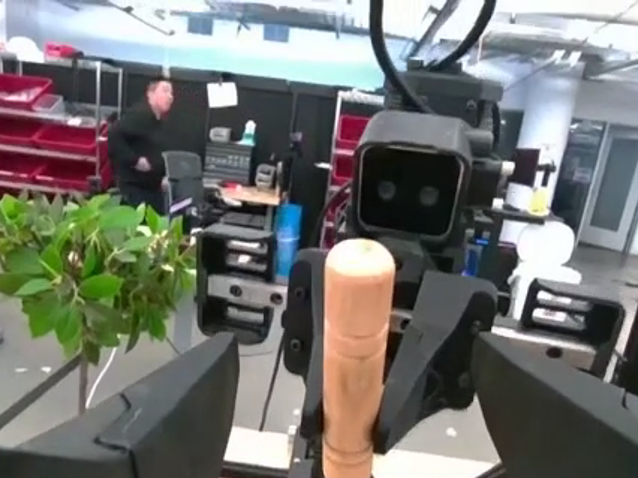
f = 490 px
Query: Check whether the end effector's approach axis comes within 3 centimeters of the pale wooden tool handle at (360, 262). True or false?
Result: True.
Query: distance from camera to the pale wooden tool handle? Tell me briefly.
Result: It's roughly 11.2 centimeters from the lens.
